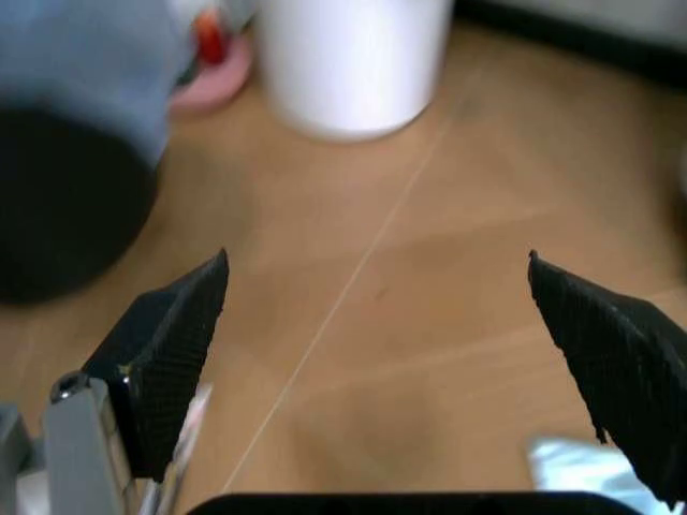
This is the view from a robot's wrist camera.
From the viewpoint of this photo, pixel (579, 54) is 75.8 centimeters away.
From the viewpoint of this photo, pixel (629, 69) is 72.1 centimeters away.
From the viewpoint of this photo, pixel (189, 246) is 48.9 centimeters away.
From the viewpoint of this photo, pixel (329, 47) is 53.7 centimeters away.
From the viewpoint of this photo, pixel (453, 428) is 36.1 centimeters away.
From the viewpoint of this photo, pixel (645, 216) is 50.9 centimeters away.
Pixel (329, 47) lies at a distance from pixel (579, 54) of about 60.3 centimeters.
